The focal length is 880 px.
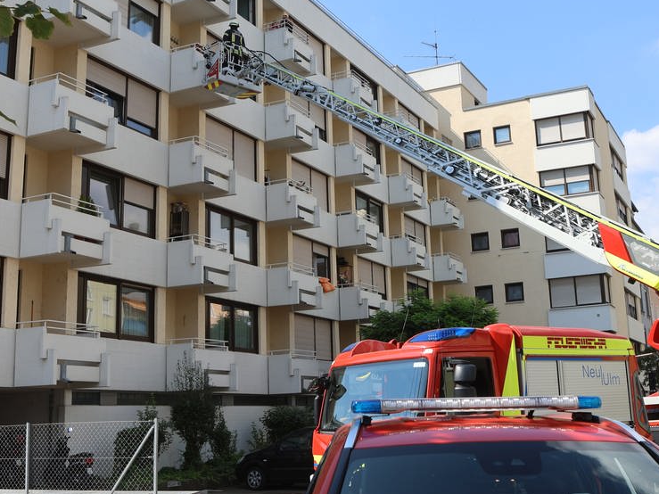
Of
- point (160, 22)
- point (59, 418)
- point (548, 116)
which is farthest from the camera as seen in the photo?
point (548, 116)

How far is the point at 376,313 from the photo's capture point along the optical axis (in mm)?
30983

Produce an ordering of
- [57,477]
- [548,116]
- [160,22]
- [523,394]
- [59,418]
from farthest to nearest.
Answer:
[548,116] > [160,22] > [59,418] > [57,477] > [523,394]

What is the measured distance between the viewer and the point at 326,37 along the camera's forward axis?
3498cm

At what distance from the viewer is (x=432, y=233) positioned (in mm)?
42770

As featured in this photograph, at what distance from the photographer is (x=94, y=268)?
21.9 meters

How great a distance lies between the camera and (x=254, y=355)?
2736 centimetres

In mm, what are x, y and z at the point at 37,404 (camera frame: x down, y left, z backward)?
(3580, 6656, -20383)

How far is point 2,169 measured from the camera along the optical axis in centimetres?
2013

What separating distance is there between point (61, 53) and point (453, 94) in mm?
28846

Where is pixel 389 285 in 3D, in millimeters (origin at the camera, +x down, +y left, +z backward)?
(1630, -2537, -37179)

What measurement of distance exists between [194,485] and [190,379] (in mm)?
3145

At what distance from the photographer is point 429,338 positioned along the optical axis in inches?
423

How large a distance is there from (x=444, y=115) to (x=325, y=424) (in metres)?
37.1

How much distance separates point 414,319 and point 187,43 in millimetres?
11632

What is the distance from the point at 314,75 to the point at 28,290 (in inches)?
605

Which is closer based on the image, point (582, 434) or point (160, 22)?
point (582, 434)

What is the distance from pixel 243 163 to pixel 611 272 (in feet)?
64.3

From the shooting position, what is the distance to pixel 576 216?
1933 cm

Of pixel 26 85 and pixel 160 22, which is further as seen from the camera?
pixel 160 22

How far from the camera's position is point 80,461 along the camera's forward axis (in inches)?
631

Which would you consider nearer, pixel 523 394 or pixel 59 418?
pixel 523 394

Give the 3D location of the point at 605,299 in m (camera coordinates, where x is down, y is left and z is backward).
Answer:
(2.38, -12.59, -39.93)
